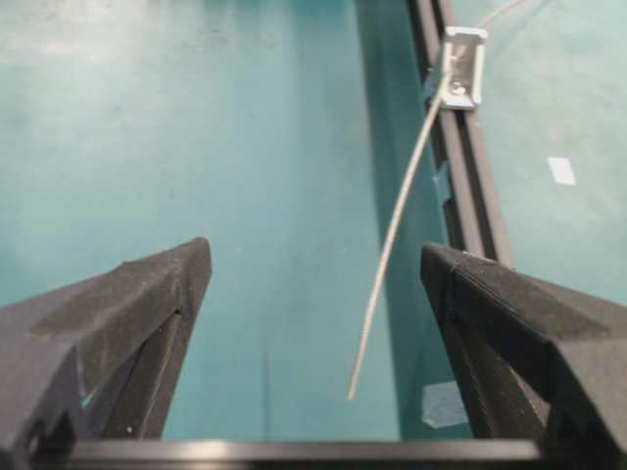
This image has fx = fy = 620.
### Check which of the point at <520, 254> and the point at <254, 390> is farther from the camera.
The point at <520, 254>.

### Which object lies further away from the lens, the point at <308, 19> or the block located at <463, 80>?
The point at <308, 19>.

### Along the viewing direction, how far away is the point at <466, 72>? No need to be exact.
Approx. 311 millimeters.

### From the camera, how far is the point at <220, 85>? No need to be exact.
Approx. 349 millimeters.

